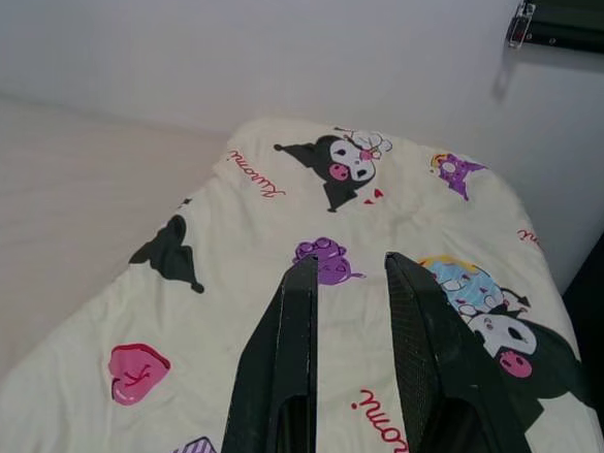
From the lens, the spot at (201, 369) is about 19.0 inches away.
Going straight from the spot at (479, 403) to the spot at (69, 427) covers 18.3 inches.
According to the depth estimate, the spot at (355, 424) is 17.7 inches from the camera.
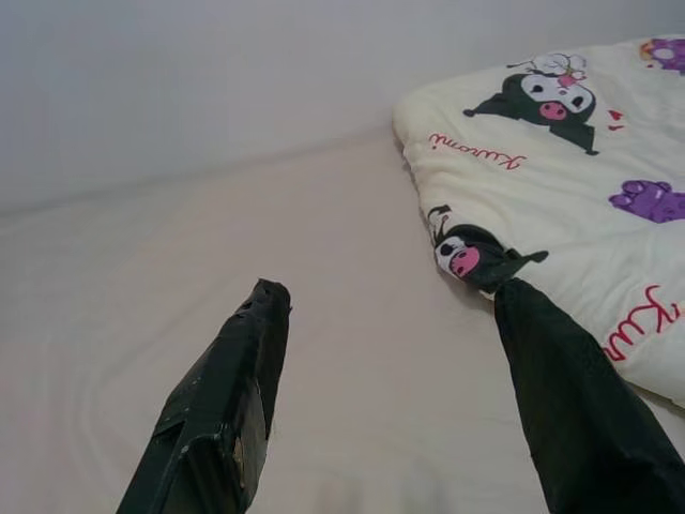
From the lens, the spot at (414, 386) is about 18.8 inches away.
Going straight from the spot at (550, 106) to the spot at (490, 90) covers 4.1 inches.
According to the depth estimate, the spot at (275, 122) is 33.9 inches from the camera.
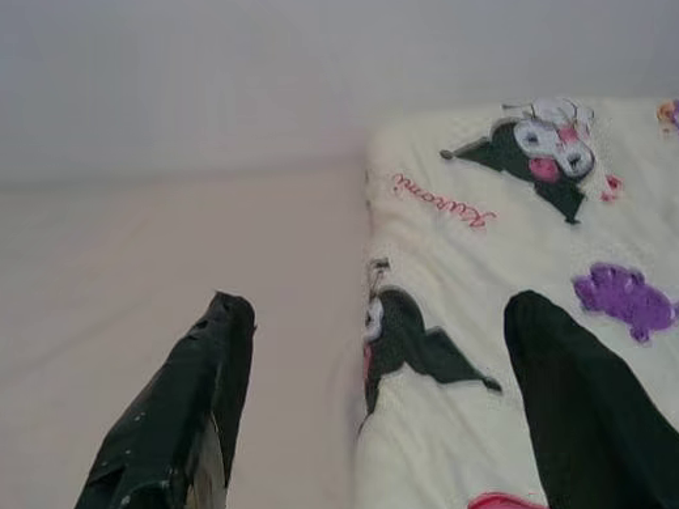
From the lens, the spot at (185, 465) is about 2.5 inches away.
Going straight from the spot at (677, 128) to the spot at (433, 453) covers 26.0 inches.
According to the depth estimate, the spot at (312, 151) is 37.4 inches from the camera.
